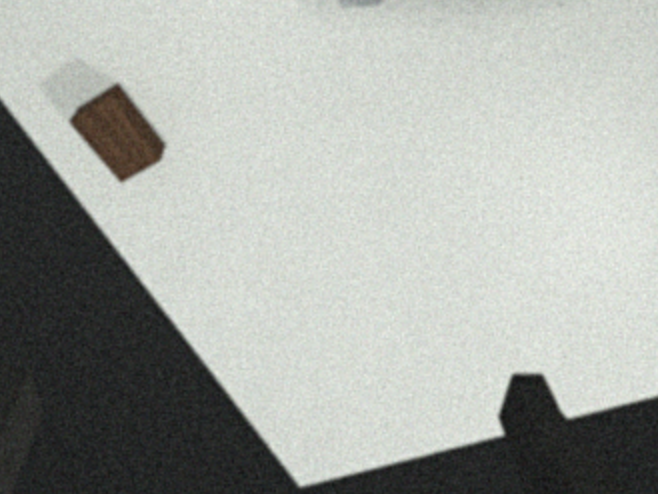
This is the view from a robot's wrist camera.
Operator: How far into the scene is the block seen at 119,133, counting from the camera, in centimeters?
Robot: 39.8 cm.
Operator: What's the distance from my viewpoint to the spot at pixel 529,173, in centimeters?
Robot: 47.0 cm.
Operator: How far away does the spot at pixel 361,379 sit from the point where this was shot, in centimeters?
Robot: 59.6 cm.
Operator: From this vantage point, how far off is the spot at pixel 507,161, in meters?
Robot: 0.463 m.
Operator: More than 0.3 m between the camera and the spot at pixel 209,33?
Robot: Yes.
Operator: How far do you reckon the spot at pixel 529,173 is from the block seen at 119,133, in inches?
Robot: 11.8 in.
